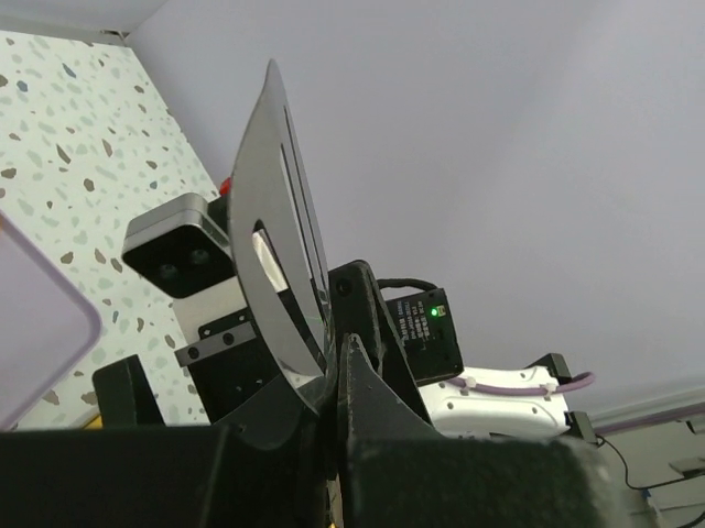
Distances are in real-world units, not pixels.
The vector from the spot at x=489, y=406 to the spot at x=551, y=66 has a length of 52.5 cm.
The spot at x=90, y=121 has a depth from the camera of 59.4 cm.
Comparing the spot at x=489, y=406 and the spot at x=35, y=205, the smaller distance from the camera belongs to the spot at x=489, y=406.
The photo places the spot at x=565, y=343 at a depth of 79.3 cm.
